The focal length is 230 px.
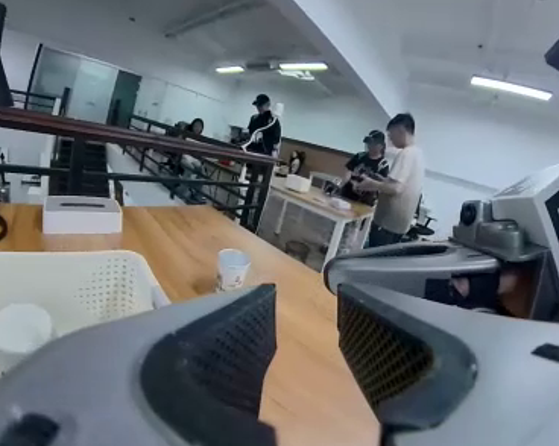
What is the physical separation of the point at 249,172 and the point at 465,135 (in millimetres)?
4195

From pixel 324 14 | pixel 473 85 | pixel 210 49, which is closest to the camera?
pixel 324 14

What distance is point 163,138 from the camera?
1.092 meters

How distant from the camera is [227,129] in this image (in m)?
5.850

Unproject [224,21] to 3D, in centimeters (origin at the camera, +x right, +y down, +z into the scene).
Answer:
(-122.2, -387.6, 339.6)

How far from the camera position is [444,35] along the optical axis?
207.0 cm

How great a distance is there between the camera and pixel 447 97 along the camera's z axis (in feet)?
10.882

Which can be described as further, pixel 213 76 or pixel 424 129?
pixel 213 76

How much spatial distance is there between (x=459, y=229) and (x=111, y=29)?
635.1 cm

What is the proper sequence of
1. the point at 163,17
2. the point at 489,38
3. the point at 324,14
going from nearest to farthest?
the point at 324,14 < the point at 489,38 < the point at 163,17

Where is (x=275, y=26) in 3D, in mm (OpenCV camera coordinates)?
(-157, -3552, 3220)

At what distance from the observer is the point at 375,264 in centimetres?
13.2

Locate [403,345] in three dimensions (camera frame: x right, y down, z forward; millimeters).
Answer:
(36, 39, 63)

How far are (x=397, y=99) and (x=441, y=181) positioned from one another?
1796mm

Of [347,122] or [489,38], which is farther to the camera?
[347,122]

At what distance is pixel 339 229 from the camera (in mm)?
1684

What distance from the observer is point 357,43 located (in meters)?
1.878

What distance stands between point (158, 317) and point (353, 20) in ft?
8.973

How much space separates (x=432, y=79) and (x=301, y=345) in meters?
5.016

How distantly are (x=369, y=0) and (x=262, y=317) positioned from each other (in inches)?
126.37

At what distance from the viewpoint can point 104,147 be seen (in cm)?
467.7

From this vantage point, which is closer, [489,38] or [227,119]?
[489,38]

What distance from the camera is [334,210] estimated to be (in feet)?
5.679
